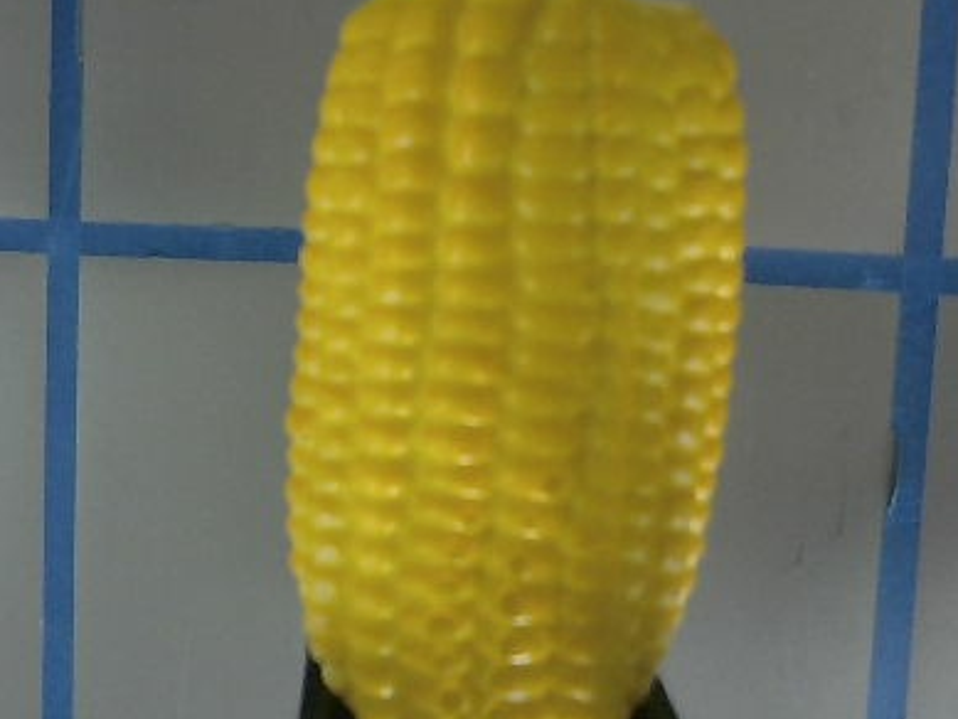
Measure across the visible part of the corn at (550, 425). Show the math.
Real size ≈ 4.8 cm
Opposite edges: (292, 405), (719, 438)
Size in pixels = √((719 - 292)² + (438 - 405)²) = 428 px
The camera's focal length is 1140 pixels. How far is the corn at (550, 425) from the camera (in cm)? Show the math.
Depth = focal length · real size / size in pixels = 1140 · 4.8 / 428 = 12.8 cm
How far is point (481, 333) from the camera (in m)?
0.117
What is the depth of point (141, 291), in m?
0.331
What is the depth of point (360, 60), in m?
0.125
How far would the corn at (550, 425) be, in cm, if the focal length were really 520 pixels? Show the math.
Depth = focal length · real size / size in pixels = 520 · 4.8 / 428 = 5.8 cm
